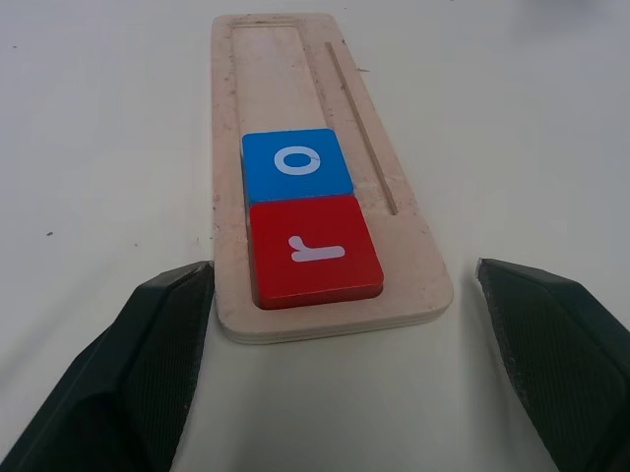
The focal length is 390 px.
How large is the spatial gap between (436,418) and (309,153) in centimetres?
7.9

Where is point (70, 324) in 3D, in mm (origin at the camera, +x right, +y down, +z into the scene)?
(-63, 22, 99)

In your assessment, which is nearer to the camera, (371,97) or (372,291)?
(372,291)

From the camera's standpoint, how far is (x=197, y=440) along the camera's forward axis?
85 mm

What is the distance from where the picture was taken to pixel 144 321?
0.068 m

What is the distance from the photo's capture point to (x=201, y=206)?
0.125 m

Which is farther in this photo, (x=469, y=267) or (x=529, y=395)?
(x=469, y=267)

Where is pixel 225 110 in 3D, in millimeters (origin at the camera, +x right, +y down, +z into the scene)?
(-33, -48, 143)

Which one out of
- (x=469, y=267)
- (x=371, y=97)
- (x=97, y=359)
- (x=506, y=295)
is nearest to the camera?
(x=97, y=359)

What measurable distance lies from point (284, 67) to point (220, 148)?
5.9 centimetres

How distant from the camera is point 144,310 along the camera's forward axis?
0.070 metres

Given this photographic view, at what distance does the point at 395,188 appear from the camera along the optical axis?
0.123 metres

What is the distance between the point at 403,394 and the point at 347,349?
0.055ft

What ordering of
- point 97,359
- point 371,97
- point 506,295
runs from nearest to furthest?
1. point 97,359
2. point 506,295
3. point 371,97

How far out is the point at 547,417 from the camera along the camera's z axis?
0.243 feet

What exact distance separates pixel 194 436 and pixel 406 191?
8.9 centimetres

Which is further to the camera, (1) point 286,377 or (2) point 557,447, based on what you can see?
(1) point 286,377

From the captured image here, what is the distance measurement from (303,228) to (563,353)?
6.2 centimetres

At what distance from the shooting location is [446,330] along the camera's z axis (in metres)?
0.101

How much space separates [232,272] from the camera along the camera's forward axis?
101 mm

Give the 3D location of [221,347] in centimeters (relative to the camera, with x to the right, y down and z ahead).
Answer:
(-2.3, 2.7, 9.7)

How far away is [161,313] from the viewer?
0.233 ft

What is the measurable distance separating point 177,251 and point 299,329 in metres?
0.046
